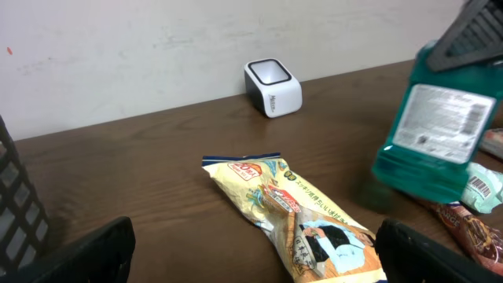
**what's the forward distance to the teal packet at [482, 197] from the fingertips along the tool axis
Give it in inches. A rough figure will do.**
Approximately 6 in

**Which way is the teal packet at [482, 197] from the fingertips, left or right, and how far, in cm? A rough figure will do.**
Right 26 cm

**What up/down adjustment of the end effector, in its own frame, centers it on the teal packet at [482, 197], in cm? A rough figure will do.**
Down 11 cm

